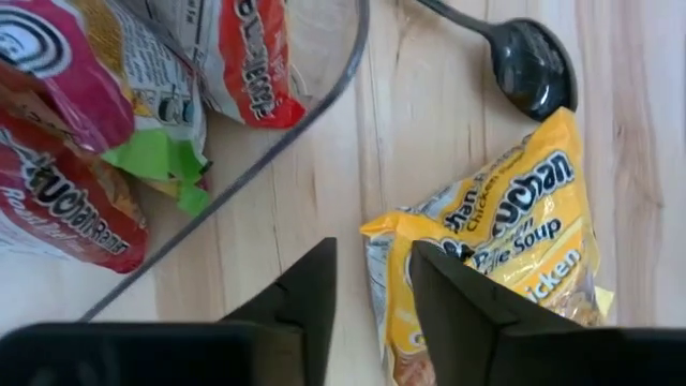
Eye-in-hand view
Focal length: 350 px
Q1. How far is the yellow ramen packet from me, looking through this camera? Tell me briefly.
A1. Maybe 0.145 m.

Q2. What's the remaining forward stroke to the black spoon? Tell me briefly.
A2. 0.097 m forward.

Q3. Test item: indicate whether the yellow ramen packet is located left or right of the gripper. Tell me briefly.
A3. Right, no doubt.

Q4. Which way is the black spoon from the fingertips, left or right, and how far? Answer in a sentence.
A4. It's 0.088 m right.

